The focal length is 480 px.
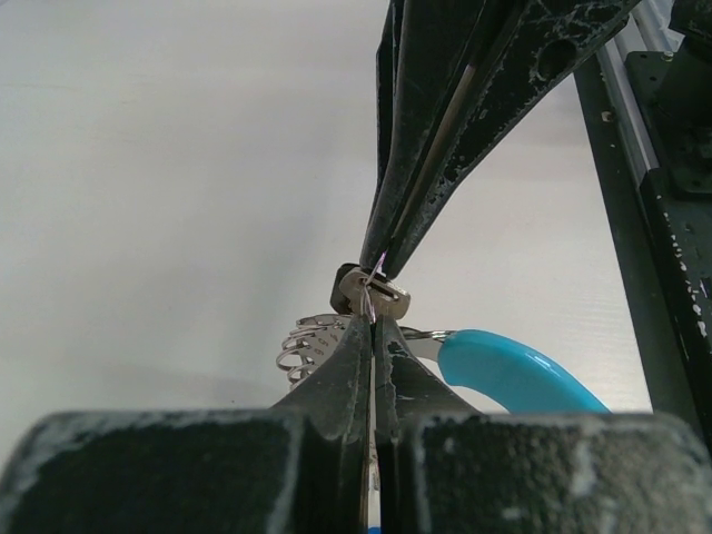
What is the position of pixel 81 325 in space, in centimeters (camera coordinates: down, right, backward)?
(3.9, -18.3, -32.8)

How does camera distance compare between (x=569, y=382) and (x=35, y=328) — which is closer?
(x=569, y=382)

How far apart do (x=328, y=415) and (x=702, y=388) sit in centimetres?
29.3

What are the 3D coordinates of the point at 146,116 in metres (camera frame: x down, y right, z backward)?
(-0.144, -0.200, -0.468)

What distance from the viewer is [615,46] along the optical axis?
18.88 inches

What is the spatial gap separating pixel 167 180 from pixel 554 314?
1.056 ft

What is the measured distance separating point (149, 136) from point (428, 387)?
1.440 feet

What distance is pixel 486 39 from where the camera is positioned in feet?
0.350

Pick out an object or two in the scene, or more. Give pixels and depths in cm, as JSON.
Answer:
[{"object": "small silvery key", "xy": [371, 295], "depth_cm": 15.5}]

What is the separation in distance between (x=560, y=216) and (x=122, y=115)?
0.411 metres

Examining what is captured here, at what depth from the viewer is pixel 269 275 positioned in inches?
13.41

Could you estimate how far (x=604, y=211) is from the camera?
0.353m

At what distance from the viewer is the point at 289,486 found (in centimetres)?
3.2

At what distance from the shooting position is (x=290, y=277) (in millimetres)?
338

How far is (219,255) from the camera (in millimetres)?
356

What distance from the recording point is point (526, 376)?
14.0 cm

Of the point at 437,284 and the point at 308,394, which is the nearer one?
the point at 308,394

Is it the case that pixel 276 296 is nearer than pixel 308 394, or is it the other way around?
pixel 308 394
